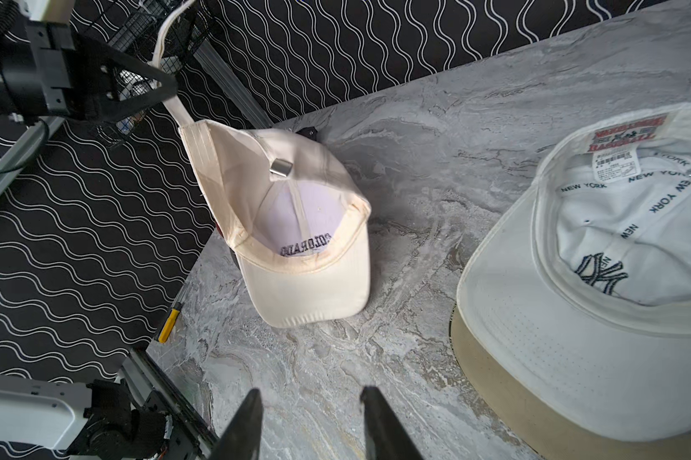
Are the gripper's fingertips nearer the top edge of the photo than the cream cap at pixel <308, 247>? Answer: No.
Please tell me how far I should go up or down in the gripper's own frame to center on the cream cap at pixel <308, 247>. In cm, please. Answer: Move the gripper 9.1cm down.
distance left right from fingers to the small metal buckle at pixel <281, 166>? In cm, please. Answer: Probably 4.5cm left.
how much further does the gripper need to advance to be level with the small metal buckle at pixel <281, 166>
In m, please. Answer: 0.286m more.
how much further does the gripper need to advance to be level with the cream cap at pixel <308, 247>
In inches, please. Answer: 11.3in forward.
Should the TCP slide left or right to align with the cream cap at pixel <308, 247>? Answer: Pretty sure it's left.
